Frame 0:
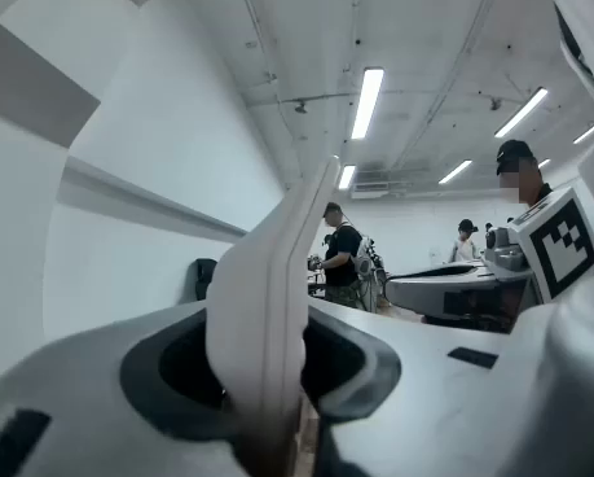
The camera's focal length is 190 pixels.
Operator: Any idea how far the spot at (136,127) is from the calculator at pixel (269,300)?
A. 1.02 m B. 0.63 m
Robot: A
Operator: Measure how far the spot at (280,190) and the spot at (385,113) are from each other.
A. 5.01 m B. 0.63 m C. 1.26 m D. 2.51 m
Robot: D
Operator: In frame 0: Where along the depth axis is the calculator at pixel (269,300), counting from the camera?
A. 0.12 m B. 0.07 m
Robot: B
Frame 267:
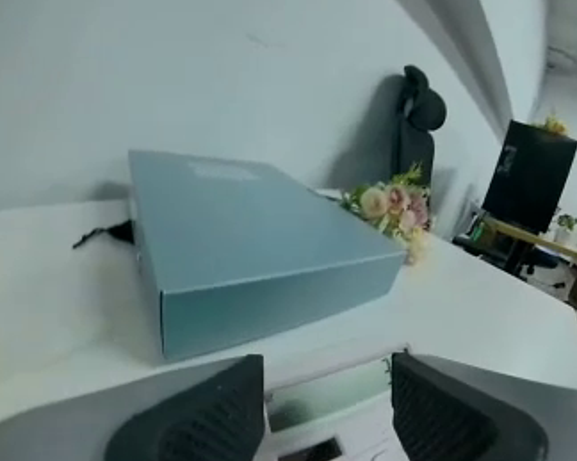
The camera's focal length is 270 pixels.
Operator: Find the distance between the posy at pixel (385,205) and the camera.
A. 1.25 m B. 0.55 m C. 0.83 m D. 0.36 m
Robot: D
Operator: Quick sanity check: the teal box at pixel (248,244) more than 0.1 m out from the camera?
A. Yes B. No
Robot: A
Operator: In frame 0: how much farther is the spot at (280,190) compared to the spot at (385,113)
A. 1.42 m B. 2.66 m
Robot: A
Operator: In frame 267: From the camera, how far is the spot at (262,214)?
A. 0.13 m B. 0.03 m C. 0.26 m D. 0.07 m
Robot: C
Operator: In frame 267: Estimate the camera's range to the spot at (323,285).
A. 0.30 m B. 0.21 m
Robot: B
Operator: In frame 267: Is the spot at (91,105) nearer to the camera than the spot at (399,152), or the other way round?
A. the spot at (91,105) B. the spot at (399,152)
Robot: A
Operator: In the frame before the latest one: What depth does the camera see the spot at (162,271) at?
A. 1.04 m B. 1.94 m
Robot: A
